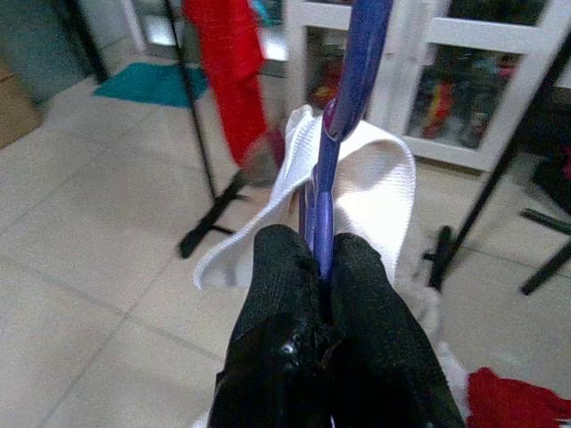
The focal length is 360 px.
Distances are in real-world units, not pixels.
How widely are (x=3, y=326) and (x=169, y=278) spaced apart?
39.1 centimetres

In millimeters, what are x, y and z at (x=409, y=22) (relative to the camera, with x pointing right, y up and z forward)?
(304, 455, 879)

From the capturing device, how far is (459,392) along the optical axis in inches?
26.58

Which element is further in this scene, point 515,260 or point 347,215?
point 515,260

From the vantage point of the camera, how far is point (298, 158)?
117mm

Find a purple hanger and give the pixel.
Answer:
(343, 107)

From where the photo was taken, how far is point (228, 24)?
1.607 feet

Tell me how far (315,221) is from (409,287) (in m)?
0.797

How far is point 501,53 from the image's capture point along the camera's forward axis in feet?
2.868

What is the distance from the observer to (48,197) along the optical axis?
1108 millimetres

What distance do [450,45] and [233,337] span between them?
103.7cm

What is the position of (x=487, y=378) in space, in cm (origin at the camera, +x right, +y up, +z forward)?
(39.0, -32.9, 69.1)

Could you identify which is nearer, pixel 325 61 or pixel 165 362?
pixel 165 362

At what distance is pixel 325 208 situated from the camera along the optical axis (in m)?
0.090

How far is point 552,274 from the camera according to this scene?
2.530 ft

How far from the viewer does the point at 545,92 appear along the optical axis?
1.641 feet

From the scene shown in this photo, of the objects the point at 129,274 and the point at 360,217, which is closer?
the point at 360,217

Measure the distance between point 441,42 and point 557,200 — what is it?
21.94 inches
